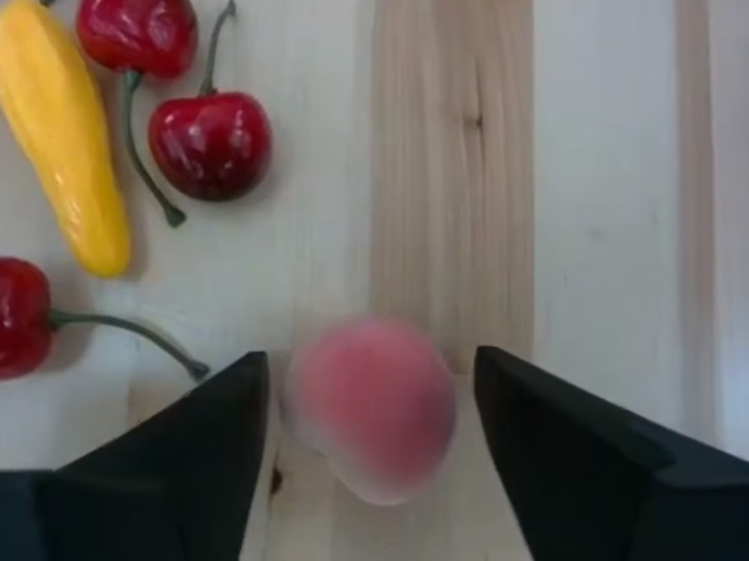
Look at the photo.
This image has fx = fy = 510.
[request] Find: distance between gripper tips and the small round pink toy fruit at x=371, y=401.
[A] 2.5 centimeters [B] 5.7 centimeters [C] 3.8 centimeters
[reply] A
